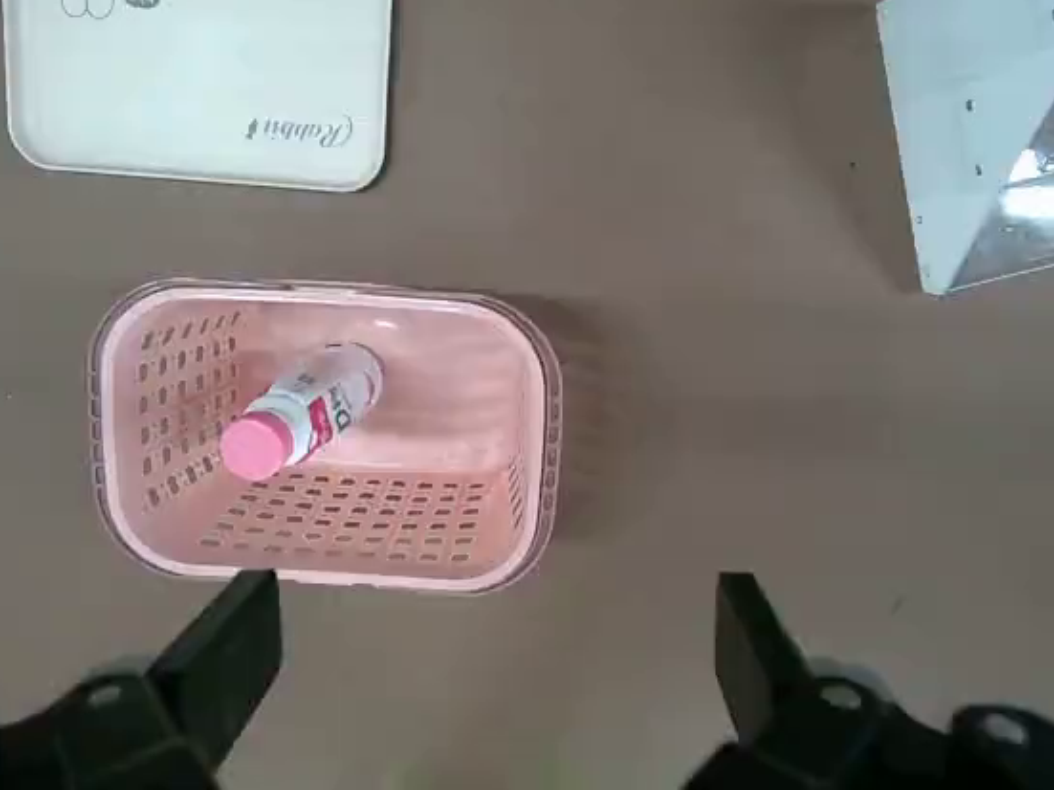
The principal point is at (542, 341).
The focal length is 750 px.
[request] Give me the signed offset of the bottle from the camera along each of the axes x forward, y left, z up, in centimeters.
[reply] (52.0, 14.6, -3.3)
